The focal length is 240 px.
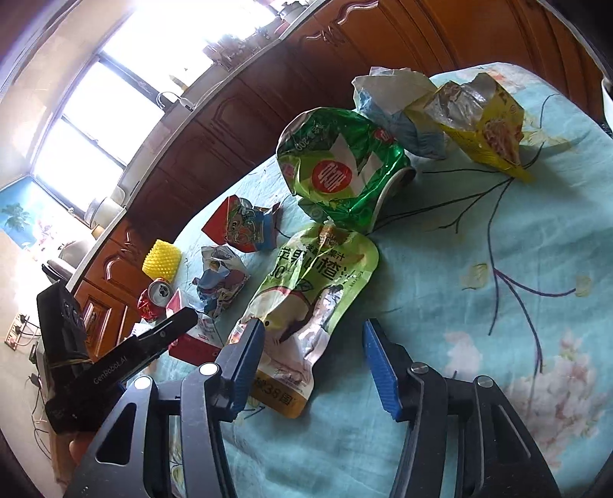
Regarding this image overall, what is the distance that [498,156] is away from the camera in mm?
88

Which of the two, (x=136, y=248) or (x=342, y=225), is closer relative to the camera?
(x=342, y=225)

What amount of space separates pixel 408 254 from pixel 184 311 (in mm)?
173

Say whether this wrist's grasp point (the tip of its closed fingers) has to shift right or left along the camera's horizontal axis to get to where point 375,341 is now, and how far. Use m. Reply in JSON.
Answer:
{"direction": "right", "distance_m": 0.026}

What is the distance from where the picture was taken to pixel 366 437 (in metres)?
0.09

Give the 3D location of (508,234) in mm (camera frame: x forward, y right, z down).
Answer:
(86, 98, -14)

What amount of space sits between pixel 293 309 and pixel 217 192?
4.605ft

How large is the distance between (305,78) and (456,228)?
4.913 ft

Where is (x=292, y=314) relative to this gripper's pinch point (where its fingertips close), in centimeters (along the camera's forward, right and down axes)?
(1.1, -1.2, -0.5)

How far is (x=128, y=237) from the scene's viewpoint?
3.345ft

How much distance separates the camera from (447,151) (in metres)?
0.14

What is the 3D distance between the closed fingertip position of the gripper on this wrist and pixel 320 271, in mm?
37

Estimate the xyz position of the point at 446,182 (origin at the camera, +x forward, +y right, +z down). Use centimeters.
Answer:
(12.8, 8.7, -5.2)

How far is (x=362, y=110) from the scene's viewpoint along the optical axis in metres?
0.14

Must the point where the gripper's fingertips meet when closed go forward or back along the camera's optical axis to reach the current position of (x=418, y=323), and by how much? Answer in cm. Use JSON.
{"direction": "back", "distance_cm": 2.6}

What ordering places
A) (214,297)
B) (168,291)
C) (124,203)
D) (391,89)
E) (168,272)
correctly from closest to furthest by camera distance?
(391,89) → (214,297) → (168,291) → (168,272) → (124,203)

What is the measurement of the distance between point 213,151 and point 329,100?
0.79 metres

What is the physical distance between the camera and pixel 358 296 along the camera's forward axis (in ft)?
0.44

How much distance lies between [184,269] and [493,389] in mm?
459

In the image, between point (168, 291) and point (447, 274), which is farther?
point (168, 291)

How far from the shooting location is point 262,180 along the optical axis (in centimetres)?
34.6

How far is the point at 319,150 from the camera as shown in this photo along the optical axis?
14.3 cm

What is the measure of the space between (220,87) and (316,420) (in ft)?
4.93

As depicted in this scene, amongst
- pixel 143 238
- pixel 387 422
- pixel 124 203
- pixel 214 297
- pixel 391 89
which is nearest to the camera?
pixel 387 422

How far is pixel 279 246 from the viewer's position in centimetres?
21.7

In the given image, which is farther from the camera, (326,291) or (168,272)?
(168,272)

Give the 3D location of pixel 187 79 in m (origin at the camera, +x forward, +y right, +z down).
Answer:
(1.198, -0.940, -1.399)
